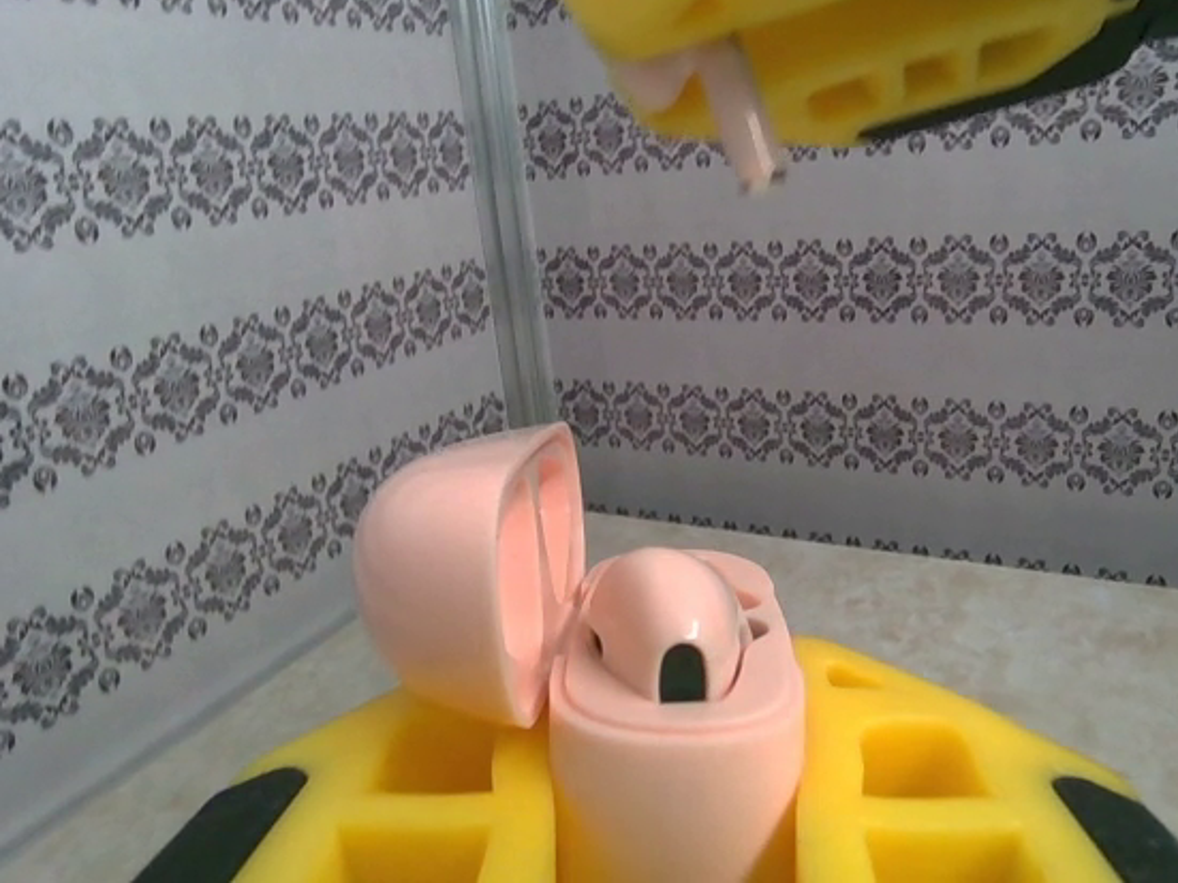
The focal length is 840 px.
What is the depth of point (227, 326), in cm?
57.6
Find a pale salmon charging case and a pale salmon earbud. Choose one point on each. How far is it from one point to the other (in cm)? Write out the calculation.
Pale salmon charging case: pixel (657, 657), depth ≈ 6.2 cm
Pale salmon earbud: pixel (663, 614), depth ≈ 6.3 cm
Offset across the image ≈ 0.3 cm
Depth offset = 6.3 − 6.2 = 0.1 cm
Straight-line distance = √(offset across the image² + depth offset²) = √(0.3² + 0.1²) = 0.3 cm
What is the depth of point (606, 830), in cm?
6.0
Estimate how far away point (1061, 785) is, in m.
0.062
